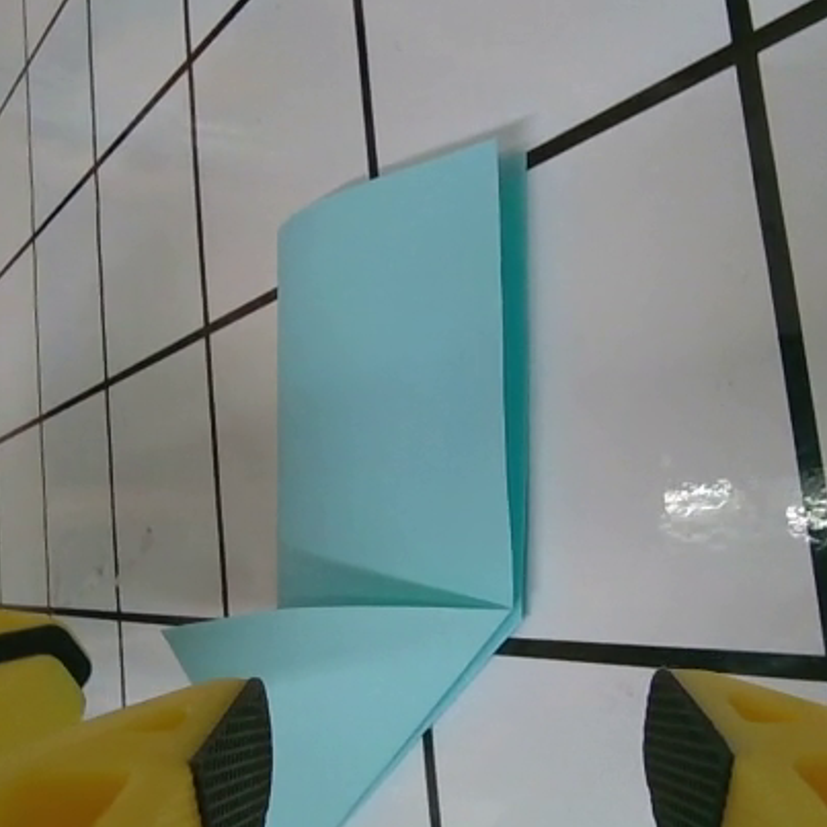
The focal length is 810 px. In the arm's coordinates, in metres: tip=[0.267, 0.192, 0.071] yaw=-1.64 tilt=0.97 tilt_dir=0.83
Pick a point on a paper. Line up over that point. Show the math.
Paper: at (401, 390)
Spot straight below the gripper: (741, 641)
Error right in the picture ≈ -0.087 m
Error up in the picture ≈ 0.050 m
Picture right, in the arm's axes = (cos(yaw), sin(yaw)) = (cos(-1.64), sin(-1.64)) = (-0.069, -0.998)
Picture up, in the arm's axes = (-sin(yaw), cos(yaw)) = (0.998, -0.069)
Move = error right * picture right + error up * picture up = -0.087 * (-0.069, -0.998) + 0.050 * (0.998, -0.069) = (0.056, 0.083) m
New position = tip + move = (0.267, 0.192) + (0.056, 0.083) = (0.323, 0.275) m
Distance to move = sqrt(0.056^2 + 0.083^2) = 0.100 m
Lined up to begin with (within 0.02 m)? 0.100 >= 0.02, so no
